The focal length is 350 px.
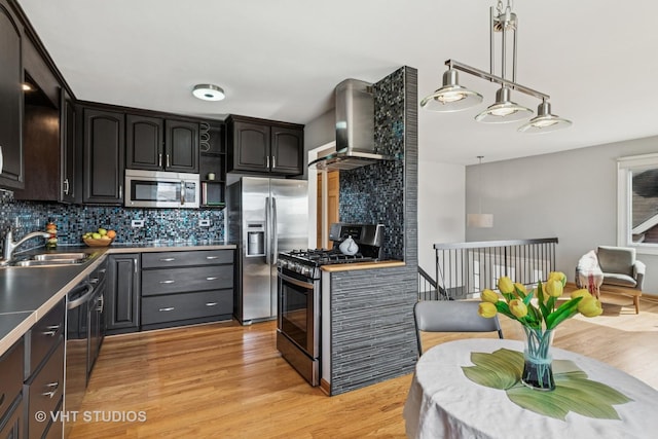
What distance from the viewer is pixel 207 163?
449cm

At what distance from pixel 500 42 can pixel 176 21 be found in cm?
210

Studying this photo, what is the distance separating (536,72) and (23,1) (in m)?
3.58

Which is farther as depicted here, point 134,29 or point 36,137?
point 36,137

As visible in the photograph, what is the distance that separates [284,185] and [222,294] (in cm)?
146

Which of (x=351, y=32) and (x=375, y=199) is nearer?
(x=351, y=32)

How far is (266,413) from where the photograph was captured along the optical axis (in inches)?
84.4

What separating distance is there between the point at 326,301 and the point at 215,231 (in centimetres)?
265

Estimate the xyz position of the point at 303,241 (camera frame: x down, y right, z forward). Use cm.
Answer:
(27, -31, 426)

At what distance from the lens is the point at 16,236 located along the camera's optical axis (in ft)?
9.49

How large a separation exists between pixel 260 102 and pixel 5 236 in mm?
2397

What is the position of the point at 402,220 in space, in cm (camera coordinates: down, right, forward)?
(1, 58, 271)

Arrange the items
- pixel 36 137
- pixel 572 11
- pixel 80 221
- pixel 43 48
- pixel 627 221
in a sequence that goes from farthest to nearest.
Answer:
pixel 627 221 → pixel 80 221 → pixel 36 137 → pixel 43 48 → pixel 572 11

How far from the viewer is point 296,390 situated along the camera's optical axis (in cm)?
243

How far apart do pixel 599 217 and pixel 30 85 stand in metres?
7.56

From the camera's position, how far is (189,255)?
3824mm

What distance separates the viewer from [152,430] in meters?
1.97

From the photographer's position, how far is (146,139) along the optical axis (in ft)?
12.8

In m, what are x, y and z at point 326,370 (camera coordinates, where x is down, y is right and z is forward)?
(1.05, -0.02, 2.40)

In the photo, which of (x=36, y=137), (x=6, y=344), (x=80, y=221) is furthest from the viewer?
(x=80, y=221)

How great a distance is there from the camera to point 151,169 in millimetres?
3949

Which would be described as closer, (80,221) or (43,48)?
(43,48)

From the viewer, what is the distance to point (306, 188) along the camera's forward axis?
4234 millimetres
